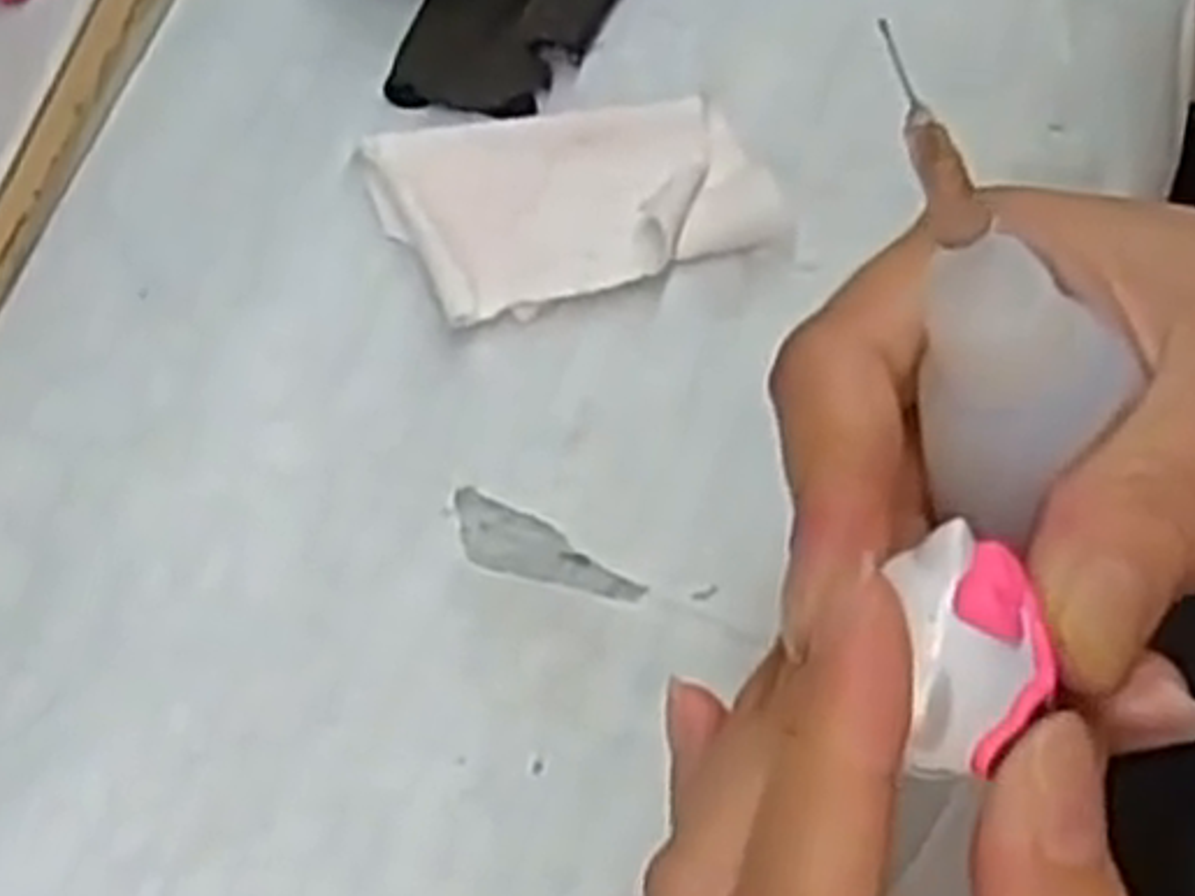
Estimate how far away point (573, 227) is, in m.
0.344
